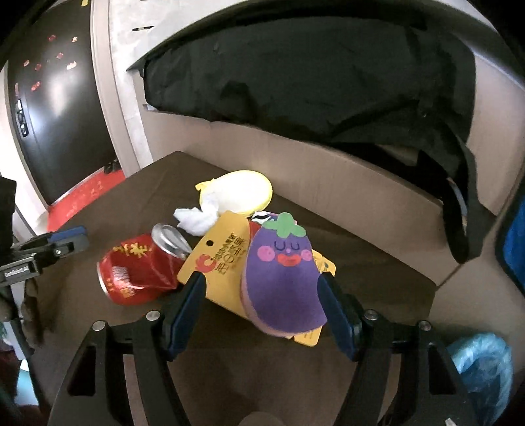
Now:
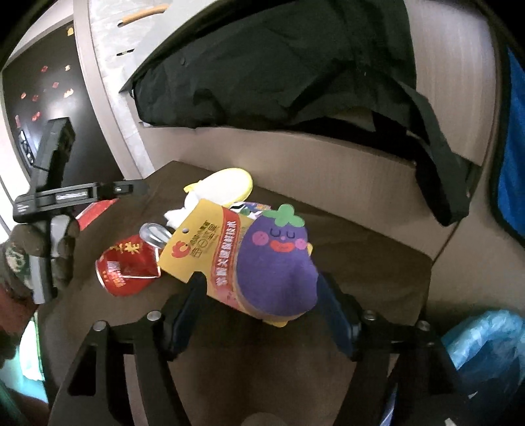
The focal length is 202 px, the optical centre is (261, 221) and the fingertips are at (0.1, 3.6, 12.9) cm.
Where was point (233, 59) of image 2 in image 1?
[282, 60]
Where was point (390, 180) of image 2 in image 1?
[415, 213]
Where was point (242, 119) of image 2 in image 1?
[278, 125]
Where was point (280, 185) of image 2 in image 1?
[302, 197]
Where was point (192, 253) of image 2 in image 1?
[217, 268]
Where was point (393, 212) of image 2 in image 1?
[411, 241]
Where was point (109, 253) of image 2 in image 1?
[114, 256]
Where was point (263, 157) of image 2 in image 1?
[288, 166]
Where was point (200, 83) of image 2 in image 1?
[235, 76]
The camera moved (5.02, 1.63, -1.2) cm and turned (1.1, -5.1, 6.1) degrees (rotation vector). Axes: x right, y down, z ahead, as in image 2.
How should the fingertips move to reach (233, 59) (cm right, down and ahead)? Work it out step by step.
Same point in image 1: (282, 60)
Lens distortion: too large to triangulate
Estimated depth ≈ 17.4 cm
Right of the camera ≈ -3.2 cm
Down from the camera ≈ -18.5 cm
From the fingertips = (right, down, depth) - fingertips = (-3.2, -18.5, 17.4) - (0.1, 3.6, 12.9) = (-3.3, -22.1, 4.5) cm
Between the fingers? no
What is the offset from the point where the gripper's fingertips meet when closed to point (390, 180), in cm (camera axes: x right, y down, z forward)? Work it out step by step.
Same point in image 1: (415, 213)
Lens distortion: too large to triangulate
Estimated depth ≈ 16.1 cm
Right of the camera ≈ 12.4 cm
Down from the camera ≈ -3.9 cm
From the fingertips = (right, down, depth) - fingertips = (12.4, -3.9, 16.1) - (0.1, 3.6, 12.9) = (12.3, -7.5, 3.2) cm
Between the fingers? no
